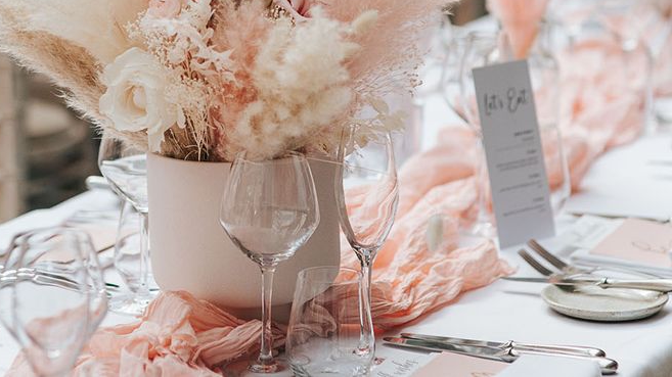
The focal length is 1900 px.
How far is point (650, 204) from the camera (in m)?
2.27
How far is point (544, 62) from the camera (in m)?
2.43
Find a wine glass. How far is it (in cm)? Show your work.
Position in the image: (268, 223)
Edge pixels: (264, 372), (272, 159)
Size in the image = √((272 - 264)² + (372 - 159)²) = 213 px
True size ≈ 18.6 cm
Depth = focal length · true size / size in the image = 1900 · 18.6 / 213 = 165.9 cm
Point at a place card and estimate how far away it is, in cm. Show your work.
Position in the image: (513, 152)
Edge pixels: (499, 64), (526, 240)
Size in the image = √((526 - 499)² + (240 - 64)²) = 178 px
True size ≈ 20.2 cm
Depth = focal length · true size / size in the image = 1900 · 20.2 / 178 = 215.6 cm
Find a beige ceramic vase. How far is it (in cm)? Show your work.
Position in the image: (212, 247)
Edge pixels: (148, 219), (339, 262)
Size in the image = √((339 - 148)² + (262 - 219)²) = 196 px
True size ≈ 18.1 cm
Depth = focal length · true size / size in the image = 1900 · 18.1 / 196 = 175.5 cm
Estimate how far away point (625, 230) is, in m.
2.12
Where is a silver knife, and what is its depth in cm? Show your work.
Position in the image: (493, 351)
Edge pixels: (383, 339), (616, 364)
Size in the image = √((616 - 383)² + (364 - 339)²) = 234 px
True size ≈ 21.7 cm
Depth = focal length · true size / size in the image = 1900 · 21.7 / 234 = 176.2 cm
